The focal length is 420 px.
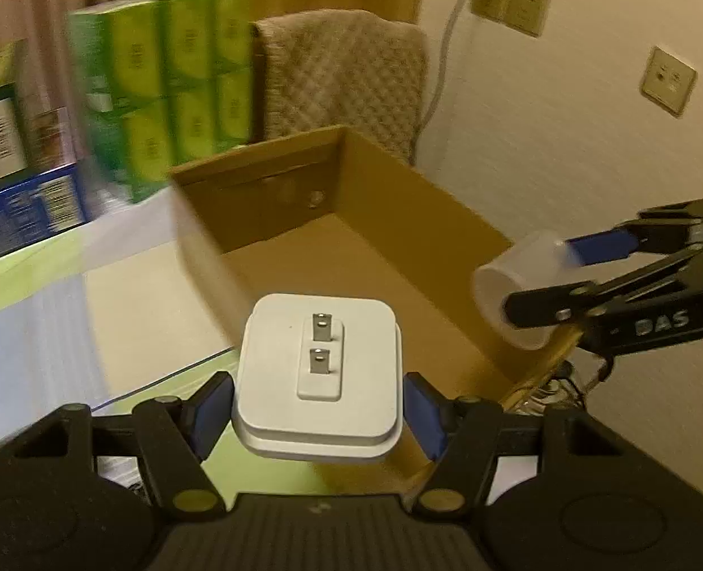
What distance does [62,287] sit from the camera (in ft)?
1.294

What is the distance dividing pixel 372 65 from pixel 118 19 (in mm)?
534

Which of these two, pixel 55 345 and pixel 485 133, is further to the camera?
pixel 485 133

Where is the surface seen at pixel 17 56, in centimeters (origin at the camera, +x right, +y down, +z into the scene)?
(-42.8, -30.0, 35.8)

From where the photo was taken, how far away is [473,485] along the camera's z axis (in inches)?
2.60

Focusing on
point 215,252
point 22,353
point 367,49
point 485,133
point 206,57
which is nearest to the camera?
point 215,252

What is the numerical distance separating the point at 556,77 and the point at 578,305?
66.7 cm

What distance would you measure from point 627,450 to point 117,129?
21.26 inches

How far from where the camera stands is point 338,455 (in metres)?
0.130

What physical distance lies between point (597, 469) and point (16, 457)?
11.1cm

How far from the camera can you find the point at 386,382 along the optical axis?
0.143 metres

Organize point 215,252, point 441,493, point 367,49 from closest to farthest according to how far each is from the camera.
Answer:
point 441,493
point 215,252
point 367,49

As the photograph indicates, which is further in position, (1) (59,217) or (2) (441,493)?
(1) (59,217)

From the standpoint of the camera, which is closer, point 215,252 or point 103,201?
point 215,252

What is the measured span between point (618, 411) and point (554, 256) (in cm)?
77.5

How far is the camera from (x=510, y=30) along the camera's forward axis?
0.662 metres

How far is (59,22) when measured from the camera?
2.911 feet

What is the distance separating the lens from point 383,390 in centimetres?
14.1

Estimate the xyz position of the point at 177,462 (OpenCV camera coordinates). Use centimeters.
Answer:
(-3.2, 3.4, 7.0)

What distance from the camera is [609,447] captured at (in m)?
0.073

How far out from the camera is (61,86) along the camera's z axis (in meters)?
1.034

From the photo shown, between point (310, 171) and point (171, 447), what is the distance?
0.424 meters

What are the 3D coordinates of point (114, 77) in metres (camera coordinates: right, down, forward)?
(-0.266, -0.239, 0.384)
